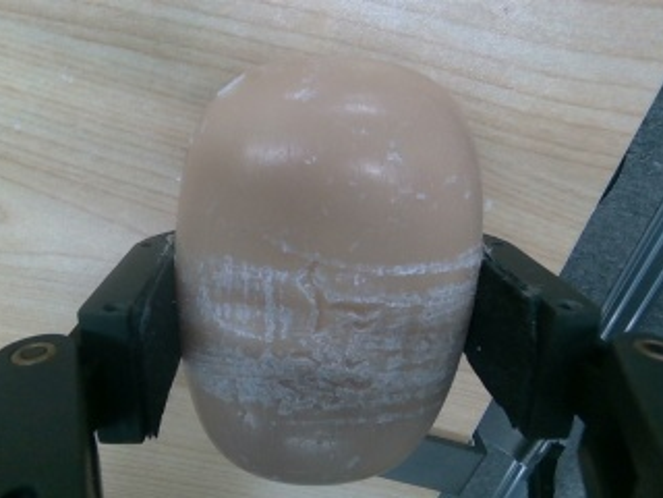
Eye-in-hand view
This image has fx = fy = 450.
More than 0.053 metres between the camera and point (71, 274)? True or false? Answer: true
